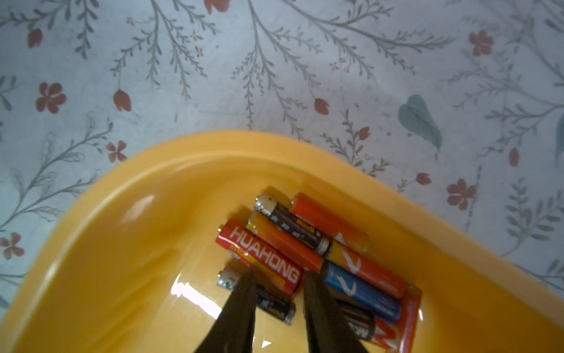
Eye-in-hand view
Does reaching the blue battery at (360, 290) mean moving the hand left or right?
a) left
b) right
b) right
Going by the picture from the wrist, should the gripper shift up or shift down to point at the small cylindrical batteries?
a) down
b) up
b) up
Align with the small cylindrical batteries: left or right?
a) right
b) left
a) right
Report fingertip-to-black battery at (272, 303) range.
0.011 meters
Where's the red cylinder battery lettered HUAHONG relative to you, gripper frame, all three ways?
left: 0.009 meters, up: 0.010 meters, forward: 0.006 meters
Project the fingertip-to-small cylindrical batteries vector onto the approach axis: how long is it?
0.008 meters
